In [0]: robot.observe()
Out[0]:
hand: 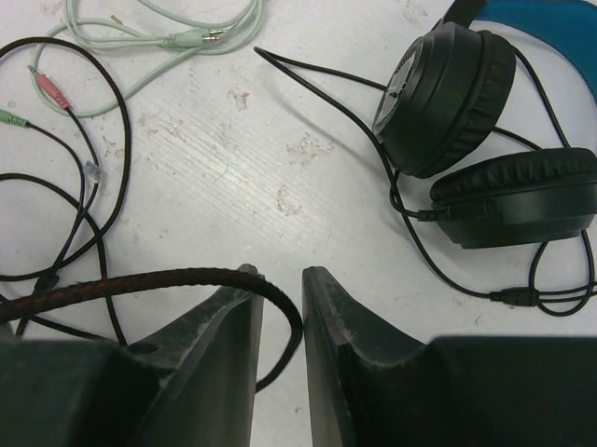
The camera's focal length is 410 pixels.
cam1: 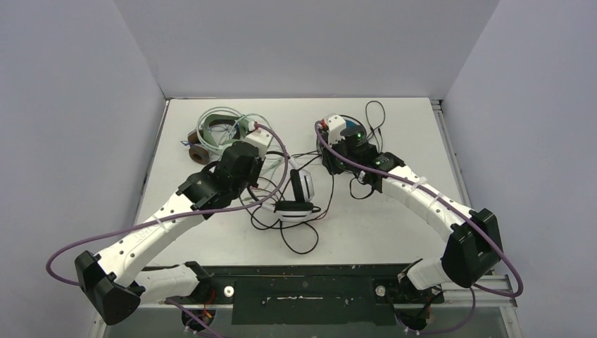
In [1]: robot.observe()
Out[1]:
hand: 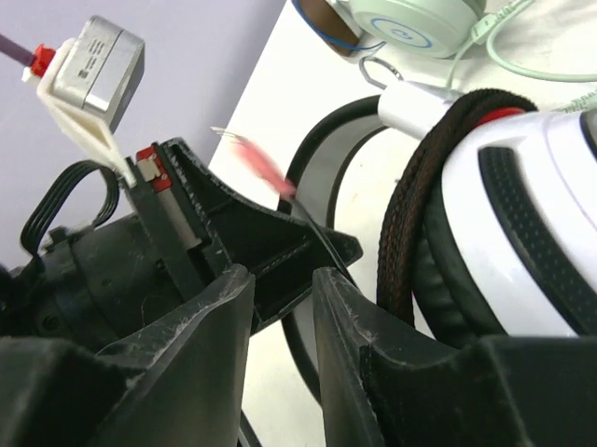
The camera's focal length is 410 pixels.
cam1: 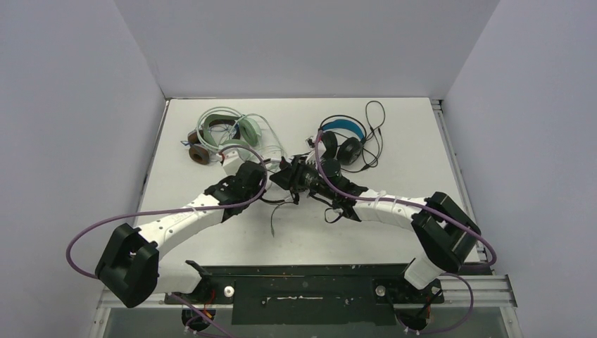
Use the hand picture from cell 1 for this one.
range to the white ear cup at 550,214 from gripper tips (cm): 8.7
